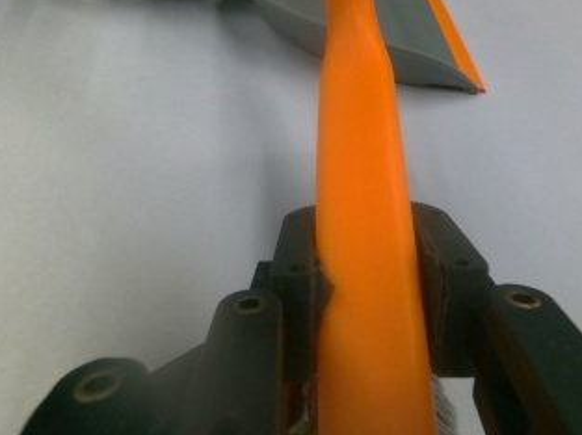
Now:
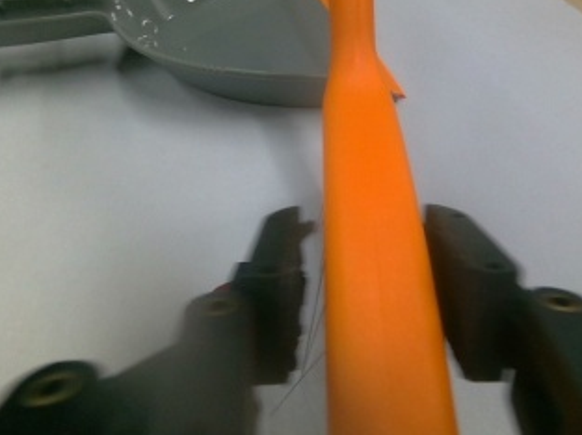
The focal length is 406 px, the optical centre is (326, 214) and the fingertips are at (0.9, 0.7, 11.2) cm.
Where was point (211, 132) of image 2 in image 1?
[291, 82]
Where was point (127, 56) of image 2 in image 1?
out of view
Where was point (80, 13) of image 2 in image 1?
out of view
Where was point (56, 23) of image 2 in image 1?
out of view
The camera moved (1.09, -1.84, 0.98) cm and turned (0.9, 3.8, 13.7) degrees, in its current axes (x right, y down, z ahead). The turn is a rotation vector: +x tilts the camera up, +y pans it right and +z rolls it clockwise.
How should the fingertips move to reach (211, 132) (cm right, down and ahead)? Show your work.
In image 1: (291, 82)
Lens distortion: small
Without the rotation = (291, 82) rotated by (-0.9, -3.8, -13.7) degrees = (234, 103)
Disparity in y = 103 - 132 = -29 px
Pixels from centre = 103 - 214 = -111 px
Depth = (focal length * move down - pixels from centre * move ahead) / disparity = (406 * (-1.84) - (-111) * 0.98) / (-29) = (-747.04 - (-108.78)) / (-29) = -638.26 / (-29) = 22.0 cm
Right of the camera = (x - centre x) * depth / focal length = (211 - 326) * 22.0 / 406 = -6.2 cm
Down from the camera = (y - centre y) * depth / focal length = (132 - 214) * 22.0 / 406 = -4.4 cm
Offset = (right, down, depth) - fingertips = (-6.2, -4.4, 22.0) - (0.9, 0.7, 11.2) = (-7.1, -5.1, 10.8) cm
Between the fingers? no
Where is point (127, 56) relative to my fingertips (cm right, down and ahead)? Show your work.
In image 1: out of view, so can't triangulate
Depth ≈ 25.5 cm
Right of the camera = (x - centre x) * depth / focal length = (127 - 326) * 25.5 / 406 = -12.5 cm
Down from the camera = (y - centre y) * depth / focal length = (56 - 214) * 25.5 / 406 = -9.9 cm
Offset = (right, down, depth) - fingertips = (-12.5, -9.9, 25.5) - (0.9, 0.7, 11.2) = (-13.4, -10.6, 14.3) cm
Between the fingers? no
